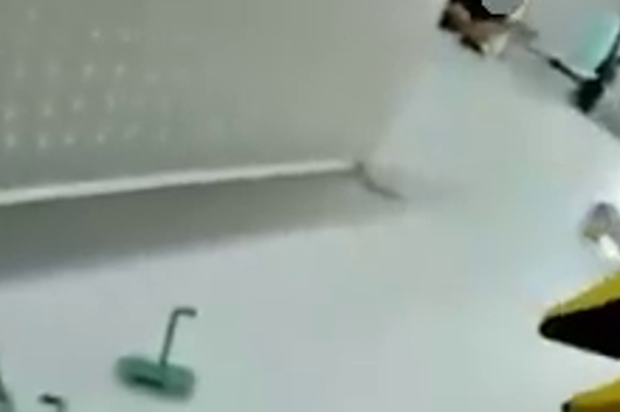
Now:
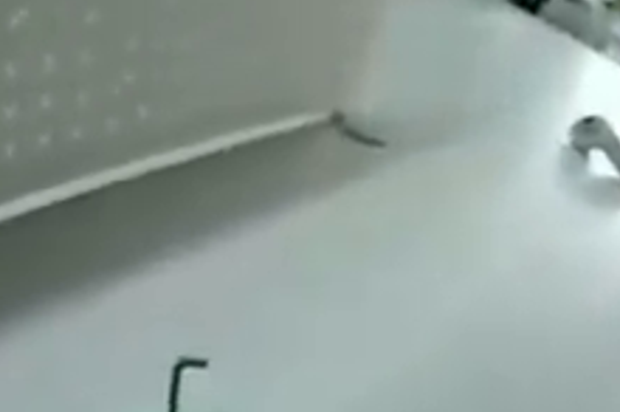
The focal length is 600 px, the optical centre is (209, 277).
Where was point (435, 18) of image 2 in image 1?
[480, 100]
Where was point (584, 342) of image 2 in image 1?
[546, 385]
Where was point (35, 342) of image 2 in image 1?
[68, 288]
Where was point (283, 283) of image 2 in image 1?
[280, 285]
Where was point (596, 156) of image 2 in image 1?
[605, 242]
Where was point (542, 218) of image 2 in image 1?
[532, 281]
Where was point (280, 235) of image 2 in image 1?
[286, 250]
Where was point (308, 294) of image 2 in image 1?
[299, 297]
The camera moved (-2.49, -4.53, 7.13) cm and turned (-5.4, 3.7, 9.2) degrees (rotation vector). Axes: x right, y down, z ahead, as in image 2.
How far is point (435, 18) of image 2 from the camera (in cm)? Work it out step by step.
In image 1: (480, 100)
Lens distortion: too large to triangulate
Depth ≈ 106.4 cm
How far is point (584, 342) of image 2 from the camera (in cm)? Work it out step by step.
In image 1: (546, 385)
Lens distortion: too large to triangulate
Depth ≈ 38.7 cm
